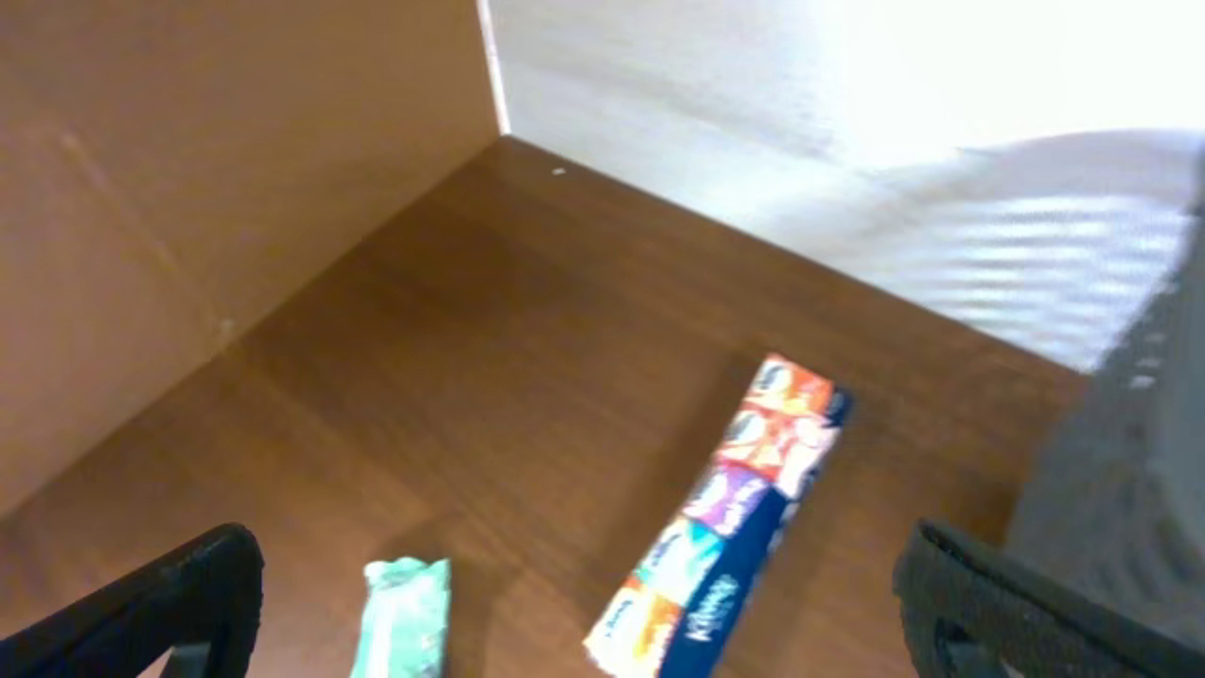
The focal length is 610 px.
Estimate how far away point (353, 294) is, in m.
0.647
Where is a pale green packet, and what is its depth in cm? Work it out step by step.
Location: (403, 628)
Edges: (364, 614), (444, 624)
Size in the image = sqrt((444 - 364)**2 + (624 - 614)**2) = 81 px
True size ~ 5.4 cm
Depth = focal length * true size / size in the image = 610 * 5.4 / 81 = 40.7 cm
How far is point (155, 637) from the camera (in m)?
0.067
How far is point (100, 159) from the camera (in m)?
0.449
